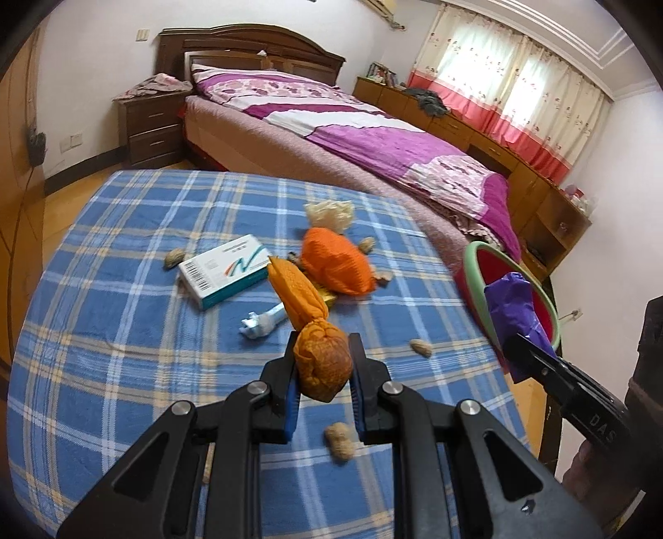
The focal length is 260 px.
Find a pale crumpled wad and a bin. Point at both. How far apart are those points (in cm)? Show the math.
Pale crumpled wad: at (330, 214), depth ~ 31.3 cm
Bin: at (477, 270), depth ~ 33.0 cm
Difference in the image plane ~ 22.8 cm
Depth difference = 33.0 - 31.3 = 1.7 cm
Total distance = sqrt(difference in the image plane**2 + depth difference**2) = sqrt(22.8**2 + 1.7**2) = 22.9 cm
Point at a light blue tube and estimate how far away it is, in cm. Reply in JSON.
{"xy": [263, 319], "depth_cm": 20.7}
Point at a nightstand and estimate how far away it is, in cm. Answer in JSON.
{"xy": [149, 125], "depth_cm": 106.9}
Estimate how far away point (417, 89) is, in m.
2.47
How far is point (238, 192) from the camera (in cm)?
36.0
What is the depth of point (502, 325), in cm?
14.6
